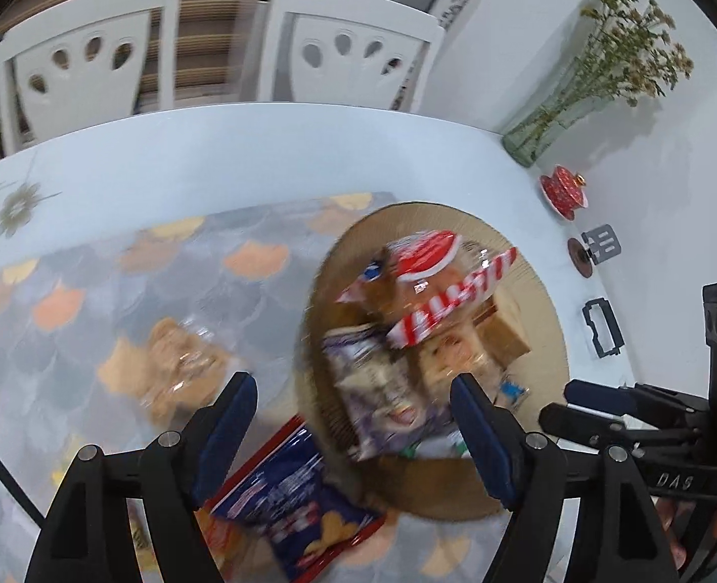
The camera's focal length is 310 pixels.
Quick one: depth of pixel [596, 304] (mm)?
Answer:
478 millimetres
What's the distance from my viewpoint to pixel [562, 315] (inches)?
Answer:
16.6 inches
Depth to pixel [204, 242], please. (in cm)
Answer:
25.1 centimetres
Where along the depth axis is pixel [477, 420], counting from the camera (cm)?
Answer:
8.6 centimetres
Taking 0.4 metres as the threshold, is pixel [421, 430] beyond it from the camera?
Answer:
no
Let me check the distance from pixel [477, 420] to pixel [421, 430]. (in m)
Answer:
0.129 metres
